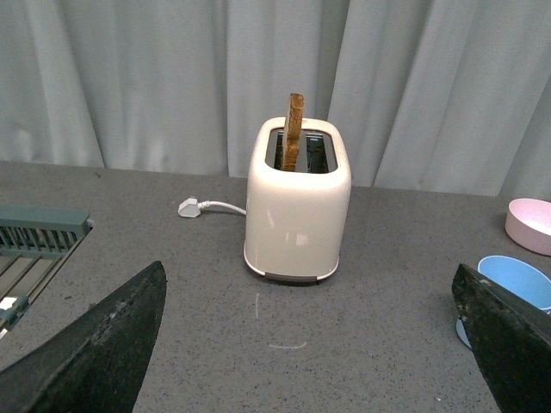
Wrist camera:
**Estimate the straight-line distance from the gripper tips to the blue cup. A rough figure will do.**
413 millimeters

